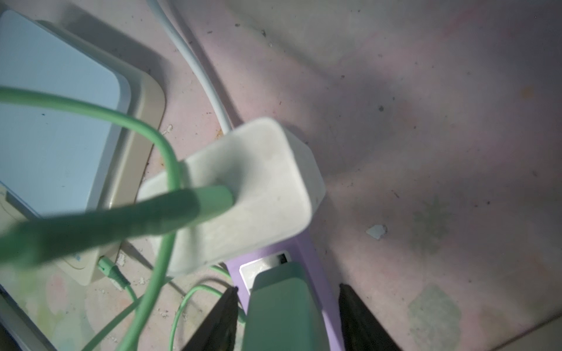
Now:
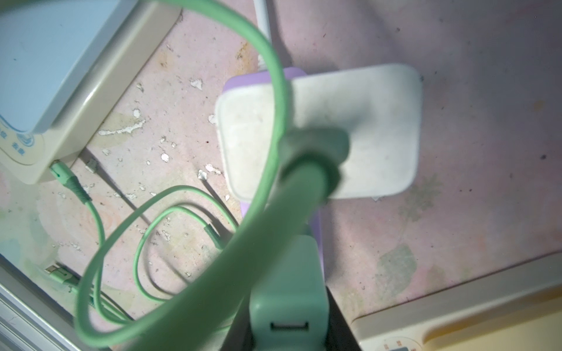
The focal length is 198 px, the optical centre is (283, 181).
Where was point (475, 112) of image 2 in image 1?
[453, 120]
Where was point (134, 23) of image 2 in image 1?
[134, 144]
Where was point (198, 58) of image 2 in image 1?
[187, 152]
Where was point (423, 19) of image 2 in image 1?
[363, 61]
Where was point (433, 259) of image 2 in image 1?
[478, 298]
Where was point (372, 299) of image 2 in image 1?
out of view
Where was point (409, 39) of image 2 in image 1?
[356, 81]
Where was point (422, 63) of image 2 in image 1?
[376, 95]
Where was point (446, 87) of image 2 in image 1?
[410, 107]
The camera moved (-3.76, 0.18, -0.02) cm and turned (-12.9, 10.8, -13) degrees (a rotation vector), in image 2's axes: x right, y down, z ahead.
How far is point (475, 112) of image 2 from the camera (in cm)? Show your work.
Same point in image 1: (453, 120)
Lens distortion: small
Without the rotation = (453, 120) rotated by (12.9, -10.8, 13) degrees = (419, 115)
Disparity in x = 419 - 475 = -56 px
Pixels from centre = 419 - 283 = 136 px
Depth = (focal length × move right - pixels from centre × move ahead) / disparity = (198 × (-3.76) - 136 × (-0.02)) / (-56) = (-744.48 - (-2.72)) / (-56) = -741.76 / (-56) = 13.2 cm
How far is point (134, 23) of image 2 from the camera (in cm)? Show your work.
Same point in image 1: (134, 144)
Lens distortion: small, but non-square pixels can throw off triangulation
Depth ≈ 11.0 cm
